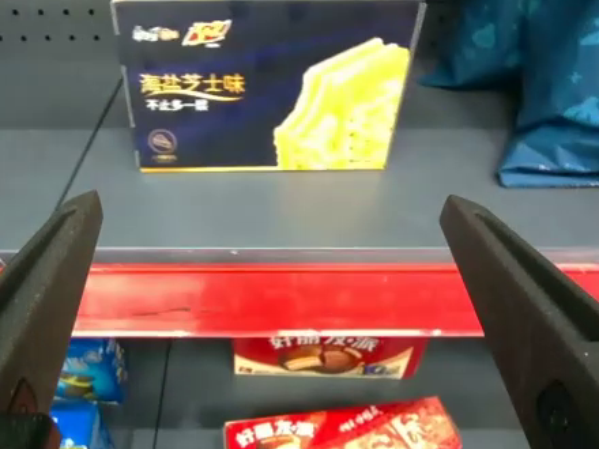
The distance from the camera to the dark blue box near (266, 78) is 24.4 cm.
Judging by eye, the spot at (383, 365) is 58.5 cm from the camera.
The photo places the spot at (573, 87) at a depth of 27.4 cm.
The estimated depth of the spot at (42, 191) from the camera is 25.5 cm.
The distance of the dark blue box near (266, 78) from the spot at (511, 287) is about 18.4 cm.
